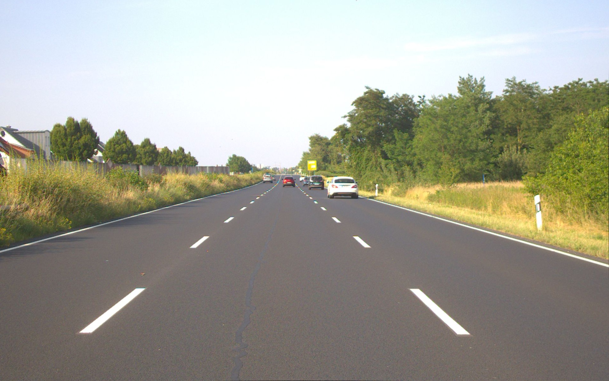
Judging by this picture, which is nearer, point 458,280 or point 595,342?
point 595,342

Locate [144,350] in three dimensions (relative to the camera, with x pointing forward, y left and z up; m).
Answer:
(9.39, 1.37, -1.41)

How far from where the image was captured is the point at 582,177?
135 feet

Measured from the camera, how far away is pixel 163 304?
12.6 metres

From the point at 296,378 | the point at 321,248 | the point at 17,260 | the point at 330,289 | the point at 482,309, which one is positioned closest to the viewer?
the point at 296,378

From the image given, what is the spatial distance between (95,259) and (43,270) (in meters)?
2.12

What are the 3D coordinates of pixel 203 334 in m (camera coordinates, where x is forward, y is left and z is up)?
(10.37, 0.95, -1.40)

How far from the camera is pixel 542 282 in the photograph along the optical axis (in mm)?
15493

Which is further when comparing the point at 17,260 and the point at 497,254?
the point at 497,254

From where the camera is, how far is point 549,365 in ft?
28.7

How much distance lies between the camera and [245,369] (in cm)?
840

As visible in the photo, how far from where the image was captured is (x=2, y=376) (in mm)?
8099

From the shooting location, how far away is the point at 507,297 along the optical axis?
44.0ft

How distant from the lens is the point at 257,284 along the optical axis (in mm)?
14793

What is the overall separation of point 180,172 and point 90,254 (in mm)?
47094

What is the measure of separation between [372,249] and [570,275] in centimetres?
584

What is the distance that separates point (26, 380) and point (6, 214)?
16285 millimetres

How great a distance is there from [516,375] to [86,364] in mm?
3370

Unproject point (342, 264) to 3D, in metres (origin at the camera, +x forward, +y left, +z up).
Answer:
(18.08, -0.67, -1.29)

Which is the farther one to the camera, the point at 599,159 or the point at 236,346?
the point at 599,159

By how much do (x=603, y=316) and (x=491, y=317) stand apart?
1.19m

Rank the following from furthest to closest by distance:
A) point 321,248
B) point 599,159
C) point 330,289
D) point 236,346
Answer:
point 599,159, point 321,248, point 330,289, point 236,346

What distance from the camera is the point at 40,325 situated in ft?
36.0
